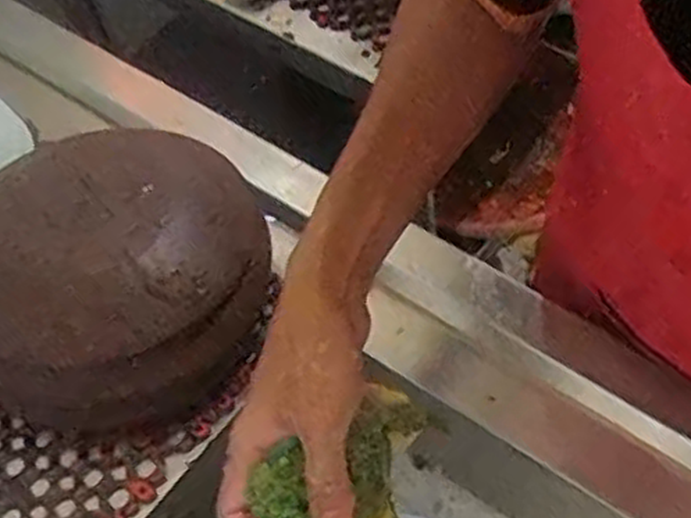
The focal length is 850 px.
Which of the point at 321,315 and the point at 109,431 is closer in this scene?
the point at 321,315

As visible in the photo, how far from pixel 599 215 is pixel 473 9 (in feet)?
0.48

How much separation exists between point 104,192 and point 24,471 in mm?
189

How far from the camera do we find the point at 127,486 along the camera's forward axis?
0.56 meters

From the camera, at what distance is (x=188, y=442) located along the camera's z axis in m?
0.57

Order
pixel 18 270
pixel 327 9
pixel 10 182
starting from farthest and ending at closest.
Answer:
1. pixel 327 9
2. pixel 10 182
3. pixel 18 270

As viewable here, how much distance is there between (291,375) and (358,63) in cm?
39.0

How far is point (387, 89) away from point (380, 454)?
19.2cm

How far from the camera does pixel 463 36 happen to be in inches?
17.46

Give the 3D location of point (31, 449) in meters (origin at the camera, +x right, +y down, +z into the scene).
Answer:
(-0.205, 0.126, 0.581)

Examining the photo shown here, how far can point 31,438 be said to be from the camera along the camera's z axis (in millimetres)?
583

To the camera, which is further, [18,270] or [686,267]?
[18,270]

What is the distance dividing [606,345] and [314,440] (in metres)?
0.23

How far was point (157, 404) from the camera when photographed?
56.0cm

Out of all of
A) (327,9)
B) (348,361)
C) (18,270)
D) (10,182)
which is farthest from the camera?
(327,9)

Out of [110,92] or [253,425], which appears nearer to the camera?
[253,425]

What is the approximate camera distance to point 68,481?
0.56 m

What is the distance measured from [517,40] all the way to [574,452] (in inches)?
11.60

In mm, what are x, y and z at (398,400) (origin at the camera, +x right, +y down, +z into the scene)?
(30, 78, 464)

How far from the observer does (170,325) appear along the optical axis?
0.54 meters

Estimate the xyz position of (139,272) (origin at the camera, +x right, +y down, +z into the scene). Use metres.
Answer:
(-0.124, 0.009, 0.535)

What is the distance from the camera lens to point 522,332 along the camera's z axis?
22.07 inches

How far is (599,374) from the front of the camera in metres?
0.54
